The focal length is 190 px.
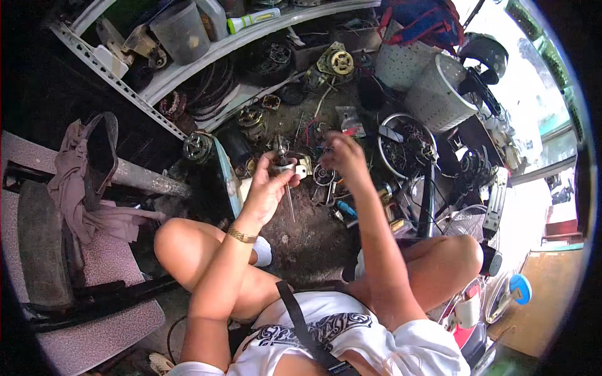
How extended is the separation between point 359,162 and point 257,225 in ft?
0.759

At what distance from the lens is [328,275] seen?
726 mm

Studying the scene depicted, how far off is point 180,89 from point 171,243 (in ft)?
1.855

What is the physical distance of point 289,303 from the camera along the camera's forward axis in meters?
0.297

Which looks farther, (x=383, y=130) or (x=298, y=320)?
(x=383, y=130)

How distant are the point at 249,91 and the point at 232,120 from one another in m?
0.158

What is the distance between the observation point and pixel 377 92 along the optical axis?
0.812m

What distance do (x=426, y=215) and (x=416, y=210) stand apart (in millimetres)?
165

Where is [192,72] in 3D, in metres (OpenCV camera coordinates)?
(-0.306, -0.351, 0.447)

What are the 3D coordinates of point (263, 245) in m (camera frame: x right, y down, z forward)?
(-0.109, 0.203, 0.660)

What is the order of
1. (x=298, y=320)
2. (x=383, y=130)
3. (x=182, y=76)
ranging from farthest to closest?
(x=383, y=130)
(x=182, y=76)
(x=298, y=320)

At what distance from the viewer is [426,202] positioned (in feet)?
1.871

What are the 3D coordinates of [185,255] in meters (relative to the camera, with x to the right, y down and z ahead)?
(-0.206, 0.126, 0.310)

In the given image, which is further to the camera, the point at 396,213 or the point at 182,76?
the point at 396,213

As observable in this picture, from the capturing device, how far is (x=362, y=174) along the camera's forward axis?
0.368 metres

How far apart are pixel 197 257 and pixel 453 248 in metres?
0.526

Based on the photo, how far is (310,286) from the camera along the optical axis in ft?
2.341

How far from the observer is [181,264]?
0.304m

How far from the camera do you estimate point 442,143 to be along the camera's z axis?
707mm

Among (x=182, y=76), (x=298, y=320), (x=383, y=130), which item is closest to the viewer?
(x=298, y=320)

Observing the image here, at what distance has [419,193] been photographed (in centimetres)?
73.9

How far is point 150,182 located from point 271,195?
1.248 ft

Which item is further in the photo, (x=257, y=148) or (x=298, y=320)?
(x=257, y=148)
